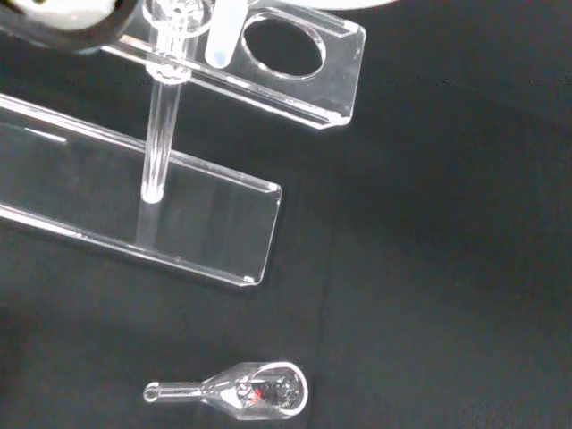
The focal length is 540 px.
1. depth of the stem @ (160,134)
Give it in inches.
14.0 in
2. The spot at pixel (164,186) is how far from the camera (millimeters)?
416 mm
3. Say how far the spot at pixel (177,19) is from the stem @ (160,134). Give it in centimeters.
9.5 cm
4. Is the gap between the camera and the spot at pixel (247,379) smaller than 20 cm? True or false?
False
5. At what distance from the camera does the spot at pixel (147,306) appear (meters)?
0.388 m
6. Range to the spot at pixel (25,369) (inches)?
13.6 in
